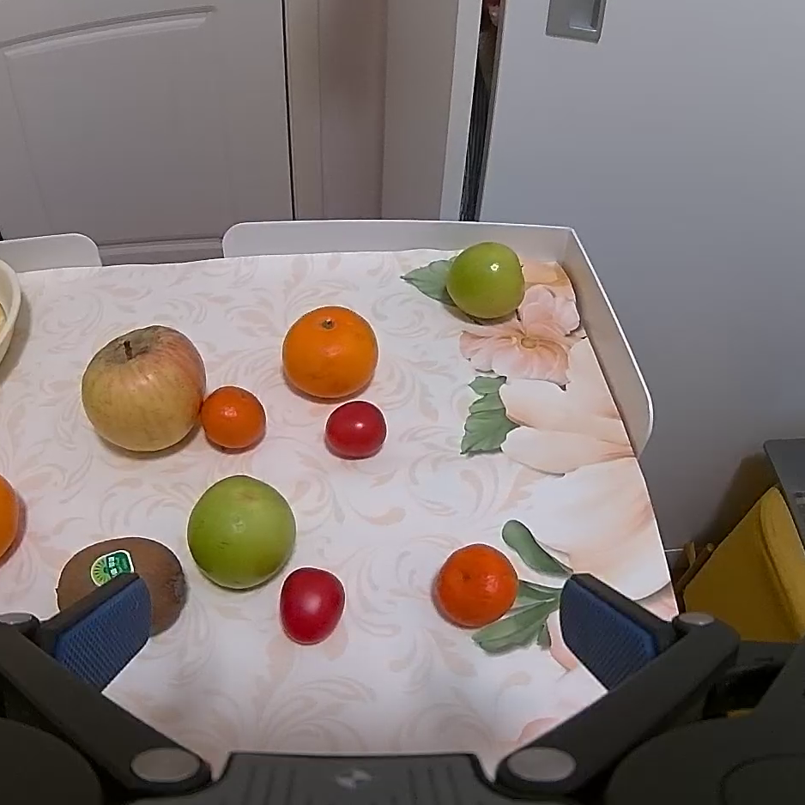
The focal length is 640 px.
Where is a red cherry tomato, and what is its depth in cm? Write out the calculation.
Position in the image: (311, 603)
Edge pixels: (279, 600), (342, 613)
Size in the image = sqrt((342 - 279)**2 + (613 - 600)**2) = 64 px
Actual size ~ 2.9 cm
Depth = focal length * actual size / size in the image = 640 * 2.9 / 64 = 29.0 cm
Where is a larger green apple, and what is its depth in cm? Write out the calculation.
Position in the image: (241, 531)
Edge pixels: (201, 573), (280, 494)
Size in the image = sqrt((280 - 201)**2 + (573 - 494)**2) = 112 px
Actual size ~ 5.3 cm
Depth = focal length * actual size / size in the image = 640 * 5.3 / 112 = 30.3 cm
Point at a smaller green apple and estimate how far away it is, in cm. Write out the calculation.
Position in the image: (484, 278)
Edge pixels: (473, 244), (496, 321)
Size in the image = sqrt((496 - 473)**2 + (321 - 244)**2) = 80 px
Actual size ~ 5.5 cm
Depth = focal length * actual size / size in the image = 640 * 5.5 / 80 = 44.0 cm
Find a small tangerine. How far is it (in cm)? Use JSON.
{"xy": [475, 583], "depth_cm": 28.0}
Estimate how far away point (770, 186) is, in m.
0.493
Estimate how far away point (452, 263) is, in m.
0.428
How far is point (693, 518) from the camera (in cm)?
95.1
